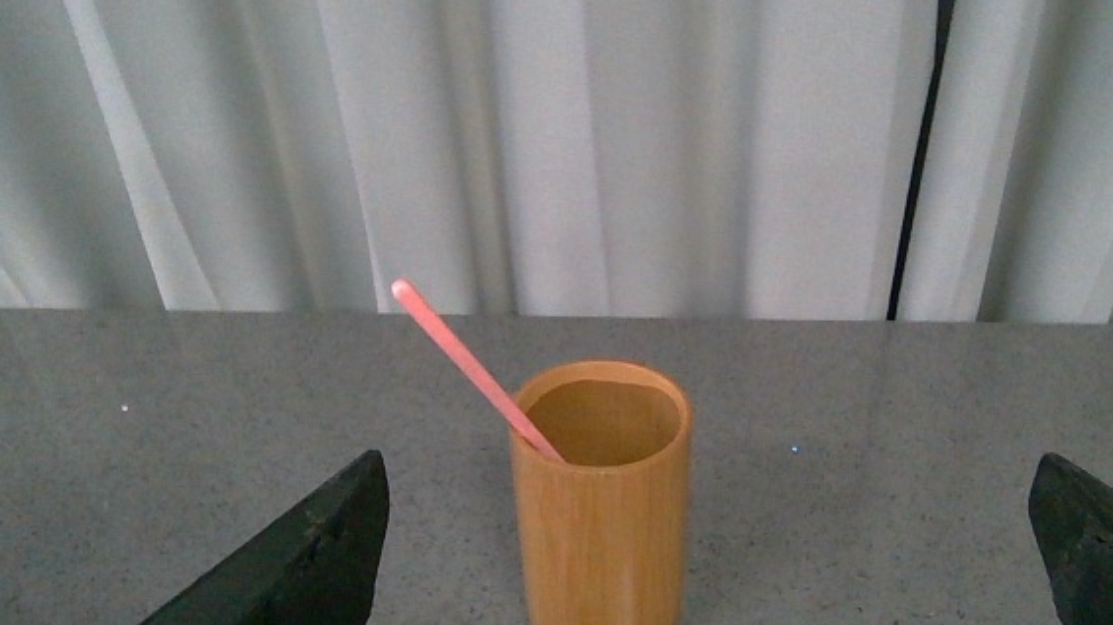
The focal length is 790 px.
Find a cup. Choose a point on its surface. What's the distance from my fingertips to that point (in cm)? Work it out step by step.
Where the fingertips would meet: pixel (692, 475), depth ≈ 10.0 cm
Cup: pixel (600, 515), depth ≈ 31.9 cm
Forward = object depth - fingertip depth = 31.9 - 10.0 = 21.9 cm
Right of the fingertips ≈ -2.0 cm
Down from the fingertips ≈ 6.6 cm
Straight-line distance = √(forward² + right² + down²) = √(21.9² + (-2.0)² + 6.6²) = 23.0 cm
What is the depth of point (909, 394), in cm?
56.3
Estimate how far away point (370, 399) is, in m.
0.56
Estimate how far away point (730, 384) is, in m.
0.57
